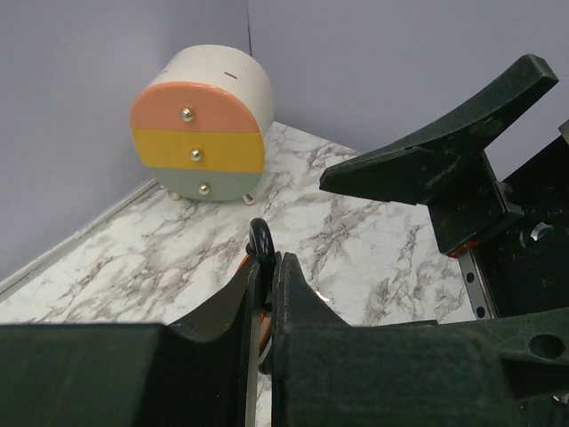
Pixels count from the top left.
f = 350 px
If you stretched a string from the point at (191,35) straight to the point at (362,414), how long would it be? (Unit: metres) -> ~0.797m
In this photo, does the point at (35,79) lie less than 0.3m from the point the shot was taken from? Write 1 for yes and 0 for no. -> 0
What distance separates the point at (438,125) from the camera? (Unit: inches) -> ~7.3in
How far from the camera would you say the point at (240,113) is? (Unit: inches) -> ~21.5in
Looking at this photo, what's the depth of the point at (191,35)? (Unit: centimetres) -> ~69.8cm
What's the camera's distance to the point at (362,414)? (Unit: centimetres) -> ~3.0cm
